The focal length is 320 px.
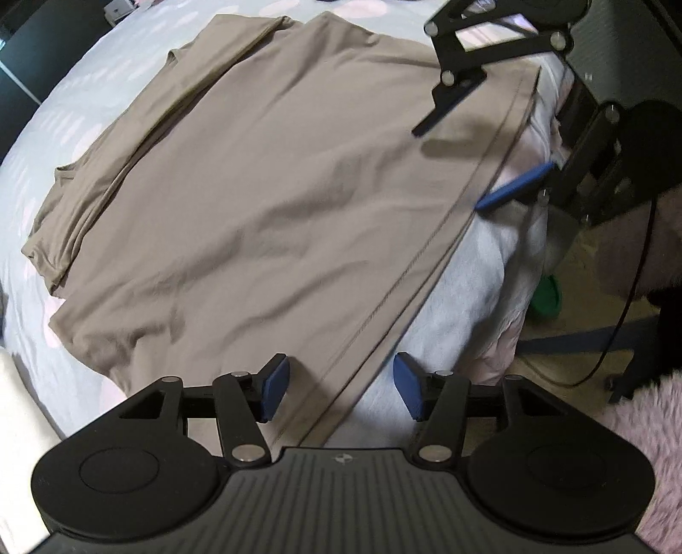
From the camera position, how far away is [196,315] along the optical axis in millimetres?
174

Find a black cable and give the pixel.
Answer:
(629, 298)

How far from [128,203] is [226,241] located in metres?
0.142

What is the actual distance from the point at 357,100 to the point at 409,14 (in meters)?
0.174

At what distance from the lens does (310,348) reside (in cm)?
15.6

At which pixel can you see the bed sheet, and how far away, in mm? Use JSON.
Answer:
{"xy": [460, 294], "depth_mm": 159}

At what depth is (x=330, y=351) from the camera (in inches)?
6.05

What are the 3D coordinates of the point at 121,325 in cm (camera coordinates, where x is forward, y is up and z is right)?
(17.3, -2.6, -14.7)

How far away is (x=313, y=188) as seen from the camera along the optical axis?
184 mm

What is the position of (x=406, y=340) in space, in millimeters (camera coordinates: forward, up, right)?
(155, -27, 31)

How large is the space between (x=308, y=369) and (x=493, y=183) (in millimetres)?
152

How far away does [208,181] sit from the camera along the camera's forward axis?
0.214m

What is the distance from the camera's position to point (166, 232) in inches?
8.01

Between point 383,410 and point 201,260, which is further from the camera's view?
point 201,260

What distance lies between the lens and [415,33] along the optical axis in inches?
9.39

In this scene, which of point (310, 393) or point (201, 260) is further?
point (201, 260)

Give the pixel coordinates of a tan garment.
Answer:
(264,204)

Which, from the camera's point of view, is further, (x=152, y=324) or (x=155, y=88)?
(x=155, y=88)

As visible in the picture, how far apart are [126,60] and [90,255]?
57.6 cm

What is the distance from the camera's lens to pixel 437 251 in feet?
0.540
